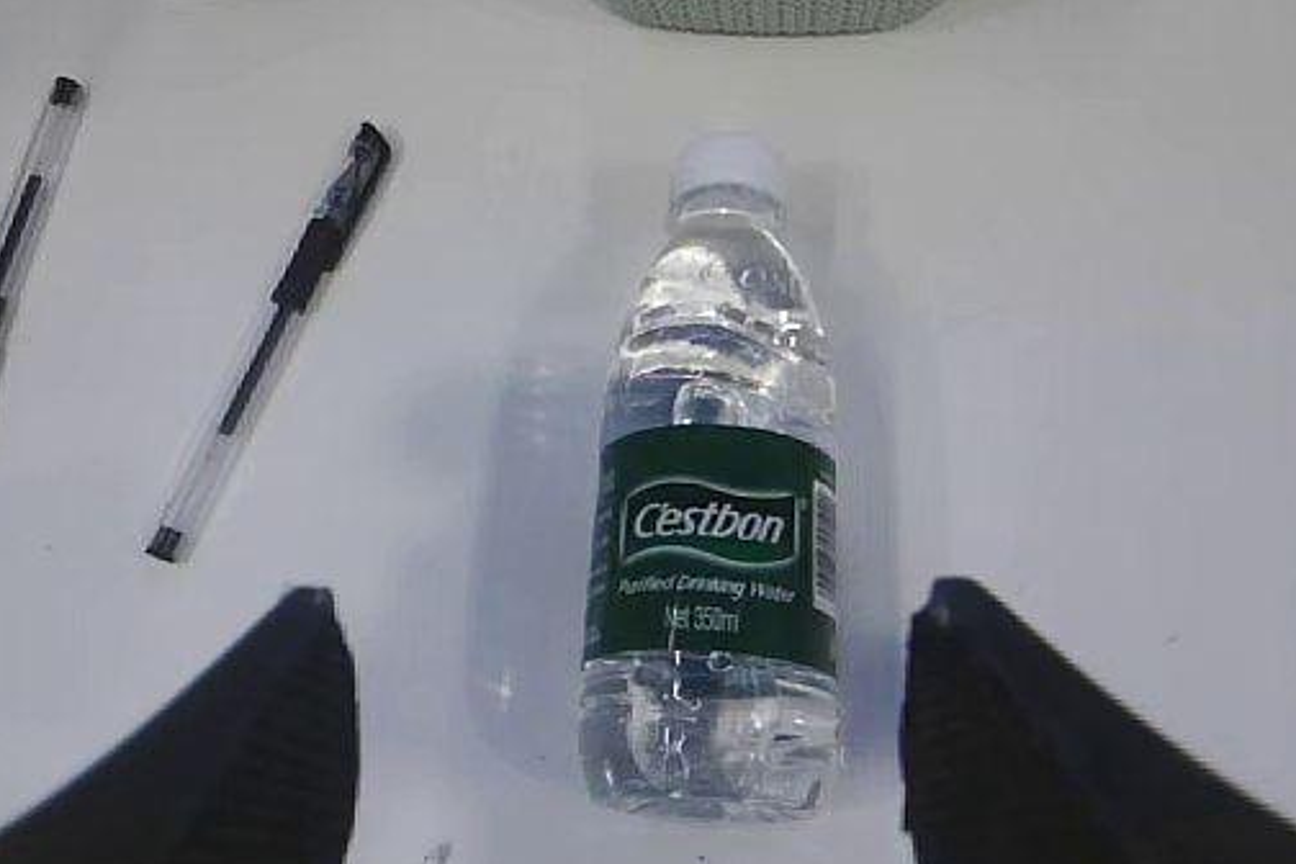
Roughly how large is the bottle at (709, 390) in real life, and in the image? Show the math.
Real size ≈ 17.7 cm
Edges: (709, 137), (709, 819)
Apparent size = 819 − 137 = 682 px
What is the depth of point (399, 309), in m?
0.385
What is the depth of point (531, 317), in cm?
37.9
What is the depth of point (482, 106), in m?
0.415
